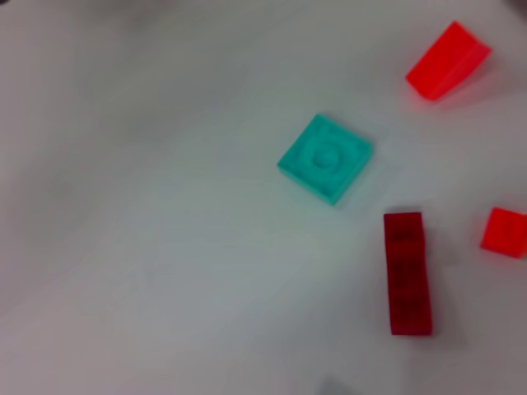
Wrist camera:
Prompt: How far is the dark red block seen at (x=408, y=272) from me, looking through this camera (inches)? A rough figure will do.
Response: approx. 8 in

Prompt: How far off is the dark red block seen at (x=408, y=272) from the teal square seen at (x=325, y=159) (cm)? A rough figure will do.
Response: approx. 6 cm

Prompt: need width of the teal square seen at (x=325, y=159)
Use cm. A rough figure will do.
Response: approx. 3 cm

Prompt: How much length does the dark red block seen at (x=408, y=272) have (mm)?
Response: approx. 50 mm

